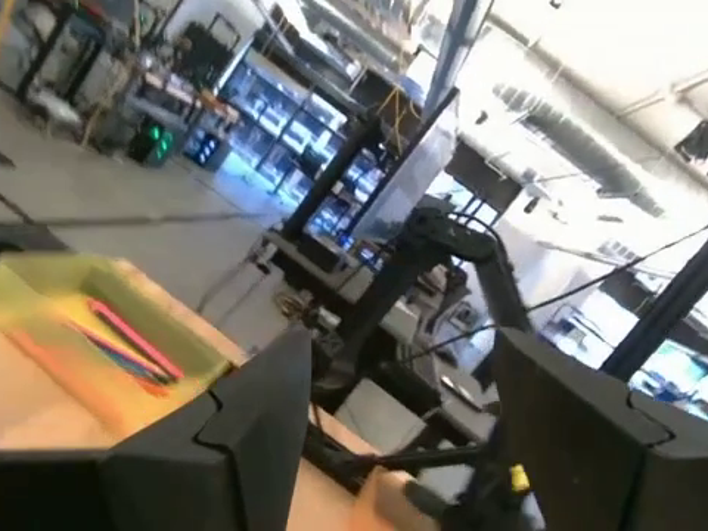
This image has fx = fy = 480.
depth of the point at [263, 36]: 5402 millimeters
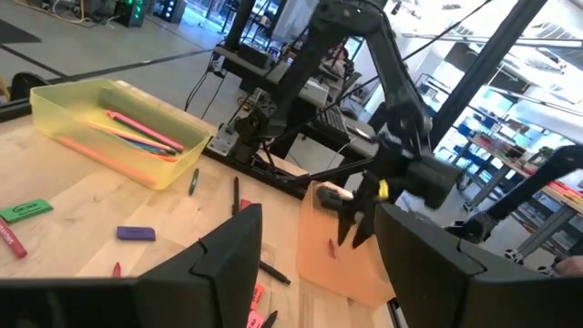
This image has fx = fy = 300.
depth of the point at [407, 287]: 83 millimeters
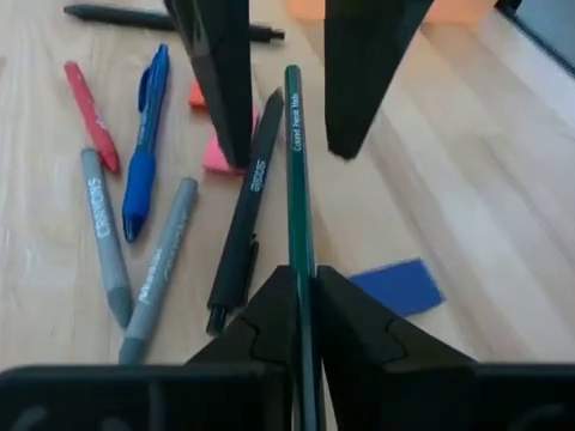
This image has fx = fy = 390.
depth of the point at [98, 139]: 181 millimeters
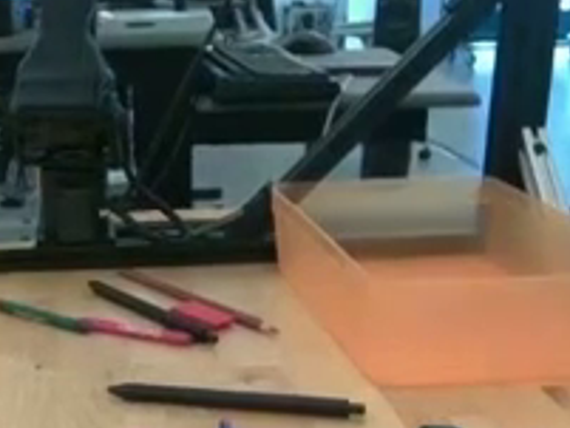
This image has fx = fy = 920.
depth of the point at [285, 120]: 1223 millimeters
